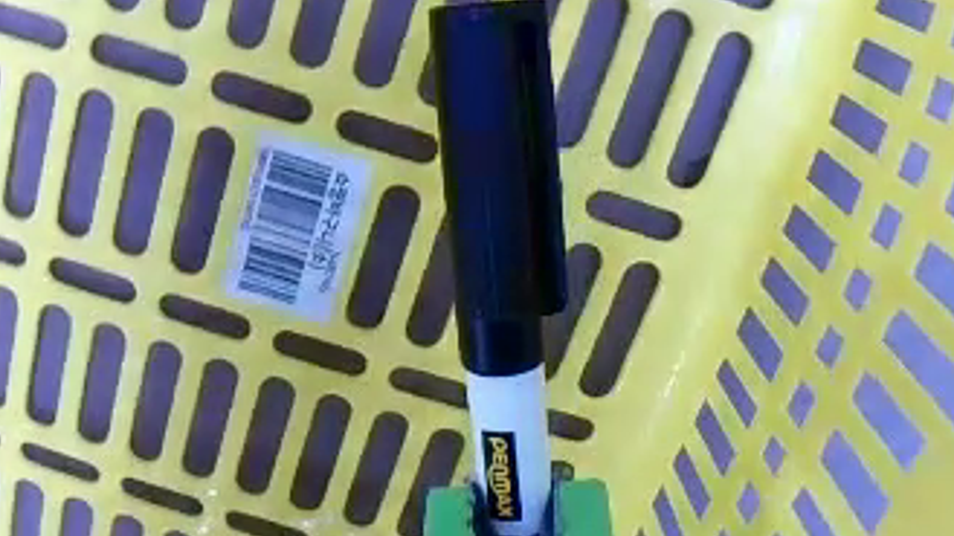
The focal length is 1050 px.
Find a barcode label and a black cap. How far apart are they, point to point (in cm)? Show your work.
Barcode label: pixel (300, 224), depth ≈ 22.4 cm
Black cap: pixel (494, 91), depth ≈ 12.7 cm
Difference in the image plane ≈ 4.1 cm
Depth difference = 22.4 − 12.7 = 9.7 cm
Distance = √(difference in the image plane² + depth difference²) = √(4.1² + 9.7²) = 10.5 cm
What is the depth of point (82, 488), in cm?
25.3
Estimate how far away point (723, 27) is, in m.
0.21
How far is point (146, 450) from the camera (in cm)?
24.9
